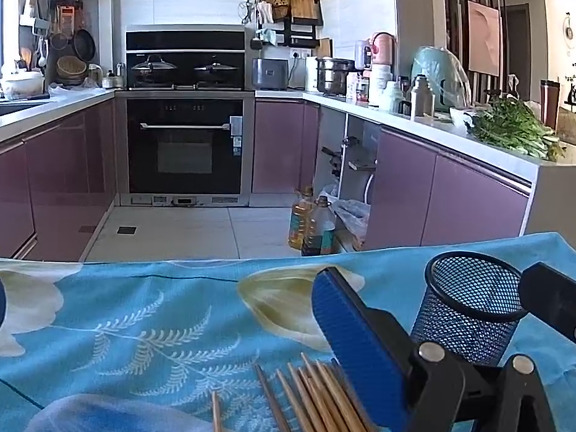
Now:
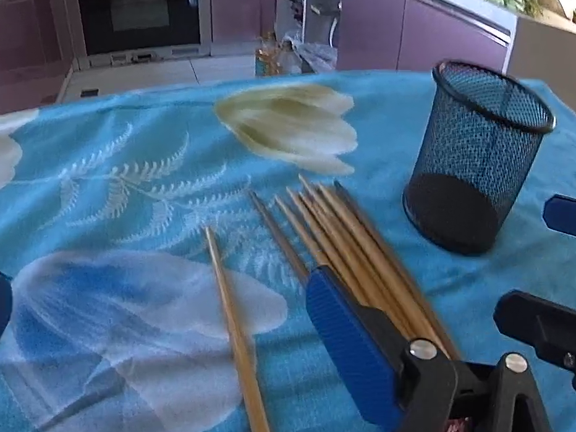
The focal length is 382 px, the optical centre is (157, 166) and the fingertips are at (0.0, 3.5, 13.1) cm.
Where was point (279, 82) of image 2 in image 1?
[301, 262]
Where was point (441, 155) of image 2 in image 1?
[432, 336]
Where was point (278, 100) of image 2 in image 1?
[296, 280]
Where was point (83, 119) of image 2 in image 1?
[121, 281]
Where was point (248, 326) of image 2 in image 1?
out of view
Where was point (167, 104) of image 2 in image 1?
[196, 277]
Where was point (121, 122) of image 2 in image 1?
[154, 290]
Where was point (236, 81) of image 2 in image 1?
[262, 258]
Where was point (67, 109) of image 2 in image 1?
[108, 267]
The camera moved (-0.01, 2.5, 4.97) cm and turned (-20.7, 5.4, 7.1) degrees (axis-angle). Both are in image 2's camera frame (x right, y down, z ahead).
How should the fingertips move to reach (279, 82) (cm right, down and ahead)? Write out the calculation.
In image 1: (301, 262)
Lens distortion: too large to triangulate
Estimated depth: about 34.5 cm
Right of the camera: about 11.6 cm
Down from the camera: about -8.0 cm
From the fingertips = (right, down, depth) - fingertips = (11.6, -8.0, 34.5) - (0.0, 3.5, 13.1) = (11.6, -11.5, 21.4) cm
Would closing now pinch that exact spot? no
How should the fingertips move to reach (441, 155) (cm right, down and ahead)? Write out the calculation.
In image 1: (432, 336)
Lens distortion: too large to triangulate
Estimated depth: about 18.7 cm
Right of the camera: about 17.5 cm
Down from the camera: about -0.7 cm
From the fingertips = (right, down, depth) - fingertips = (17.5, -0.7, 18.7) - (0.0, 3.5, 13.1) = (17.5, -4.2, 5.6) cm
Would closing now pinch that exact spot? no
